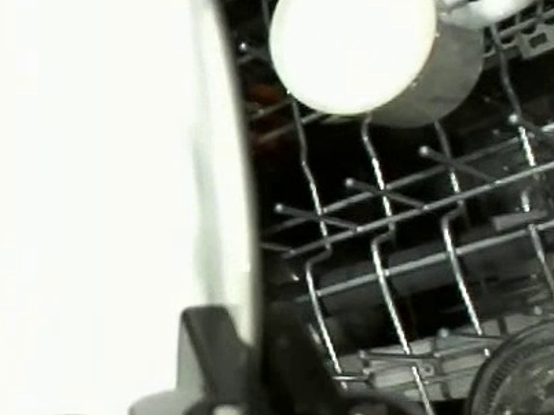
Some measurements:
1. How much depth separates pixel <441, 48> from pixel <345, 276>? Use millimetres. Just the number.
83
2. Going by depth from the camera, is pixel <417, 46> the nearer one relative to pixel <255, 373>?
Nope.
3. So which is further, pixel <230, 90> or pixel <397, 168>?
pixel <397, 168>
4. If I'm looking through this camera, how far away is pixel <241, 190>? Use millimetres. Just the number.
167
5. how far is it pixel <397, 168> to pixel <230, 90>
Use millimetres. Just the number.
454
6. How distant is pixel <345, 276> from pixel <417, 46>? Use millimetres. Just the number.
147
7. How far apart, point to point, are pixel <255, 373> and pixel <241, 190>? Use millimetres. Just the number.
33
